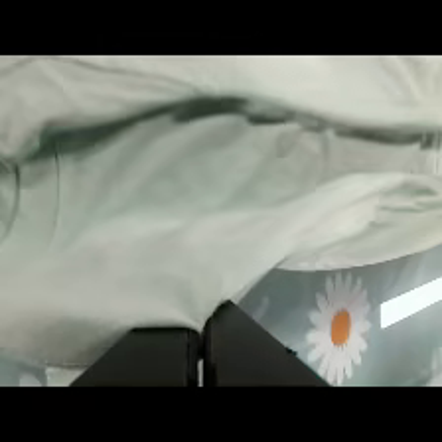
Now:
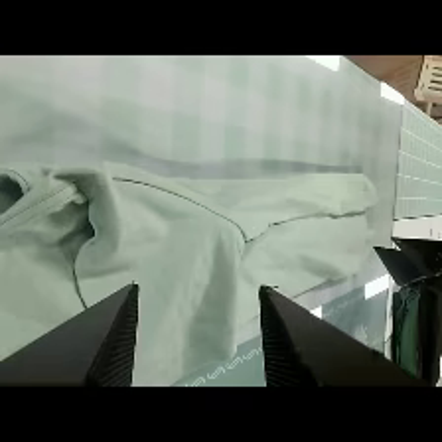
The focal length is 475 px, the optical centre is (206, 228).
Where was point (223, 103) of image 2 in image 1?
out of view
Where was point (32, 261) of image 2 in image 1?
out of view
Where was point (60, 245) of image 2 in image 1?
out of view
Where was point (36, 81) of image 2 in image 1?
out of view
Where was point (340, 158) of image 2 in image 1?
out of view
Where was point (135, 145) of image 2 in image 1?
out of view
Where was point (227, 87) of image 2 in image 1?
out of view
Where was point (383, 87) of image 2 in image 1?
out of view
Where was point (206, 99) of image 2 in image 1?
out of view
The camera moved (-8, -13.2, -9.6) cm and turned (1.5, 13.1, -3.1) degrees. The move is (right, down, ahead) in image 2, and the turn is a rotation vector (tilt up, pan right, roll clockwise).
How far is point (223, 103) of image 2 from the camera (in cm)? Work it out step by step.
In image 1: out of view, so can't triangulate
Depth ≈ 45.3 cm
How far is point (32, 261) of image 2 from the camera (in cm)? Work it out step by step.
In image 1: out of view, so can't triangulate
Depth ≈ 30.2 cm
